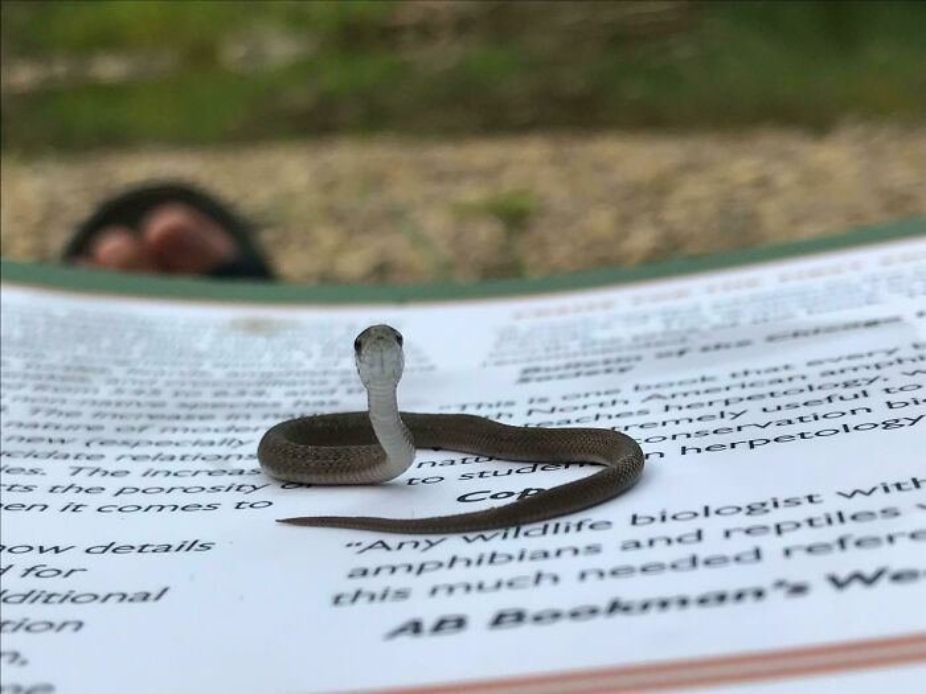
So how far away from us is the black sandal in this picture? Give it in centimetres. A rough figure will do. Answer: 98
